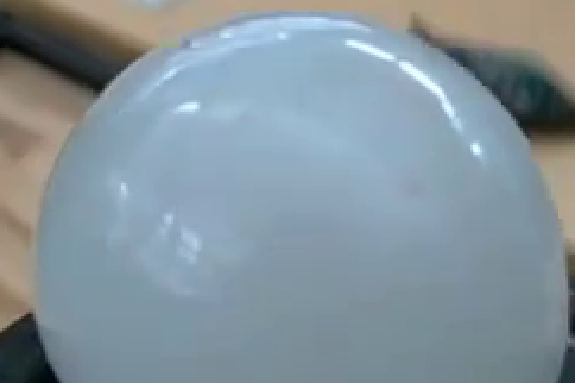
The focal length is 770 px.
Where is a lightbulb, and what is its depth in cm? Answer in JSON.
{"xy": [298, 258], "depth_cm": 6.7}
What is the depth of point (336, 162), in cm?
6.8
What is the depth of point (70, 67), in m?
0.584
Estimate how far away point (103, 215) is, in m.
0.075
